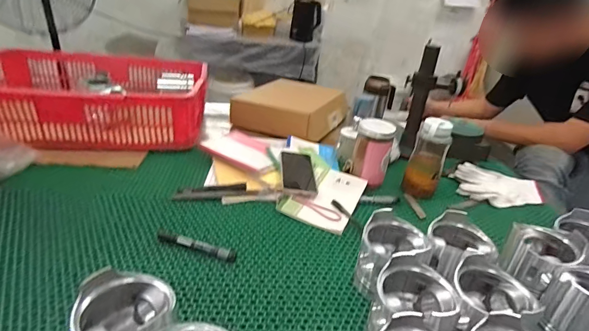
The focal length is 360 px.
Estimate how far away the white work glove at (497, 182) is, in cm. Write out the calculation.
Edges: (451, 176), (543, 202)
Actual size ≈ 23.5 cm
Size in pixels = √((543 - 451)² + (202 - 176)²) = 96 px
Depth = focal length × actual size / size in pixels = 360 × 23.5 / 96 = 88.1 cm
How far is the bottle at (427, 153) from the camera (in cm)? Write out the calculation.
Edges: (441, 117), (415, 197)
Actual size ≈ 18.8 cm
Size in pixels = √((441 - 415)² + (197 - 117)²) = 84 px
Depth = focal length × actual size / size in pixels = 360 × 18.8 / 84 = 80.6 cm
